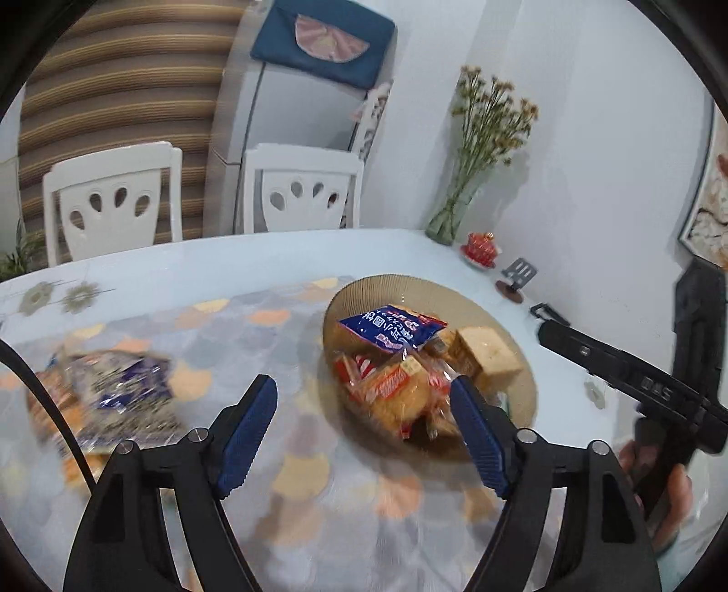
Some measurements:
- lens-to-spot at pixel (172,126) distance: 97.6 cm
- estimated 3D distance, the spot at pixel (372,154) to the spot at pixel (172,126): 111.0 cm
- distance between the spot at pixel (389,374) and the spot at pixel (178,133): 157.6 cm
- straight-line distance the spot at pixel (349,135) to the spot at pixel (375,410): 115.2 cm
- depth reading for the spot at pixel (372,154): 81.9 cm
